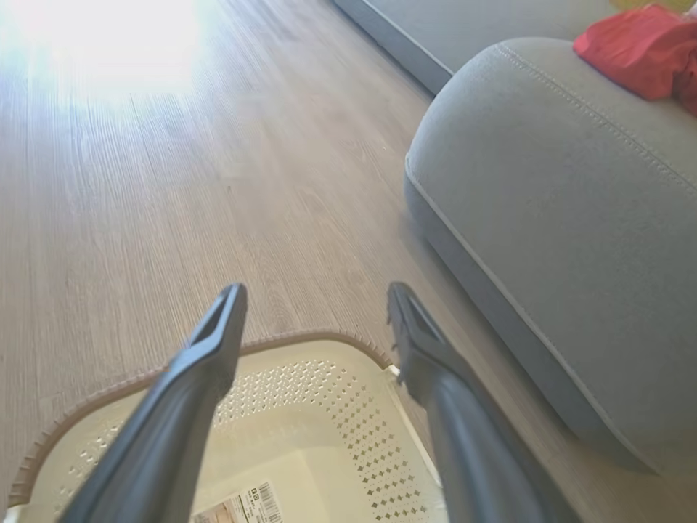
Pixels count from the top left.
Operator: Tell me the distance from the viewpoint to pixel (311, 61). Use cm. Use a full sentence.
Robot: Looking through the camera, pixel (311, 61) is about 103.9 cm away.
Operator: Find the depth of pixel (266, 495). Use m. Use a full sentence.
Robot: Pixel (266, 495) sits 0.363 m from the camera.
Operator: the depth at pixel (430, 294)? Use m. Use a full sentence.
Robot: From where the picture was taken, pixel (430, 294) is about 0.614 m away.
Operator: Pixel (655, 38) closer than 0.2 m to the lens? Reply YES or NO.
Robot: NO
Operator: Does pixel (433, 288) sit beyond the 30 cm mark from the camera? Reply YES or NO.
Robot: YES
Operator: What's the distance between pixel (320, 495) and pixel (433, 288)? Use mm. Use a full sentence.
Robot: From pixel (320, 495) to pixel (433, 288) it is 366 mm.
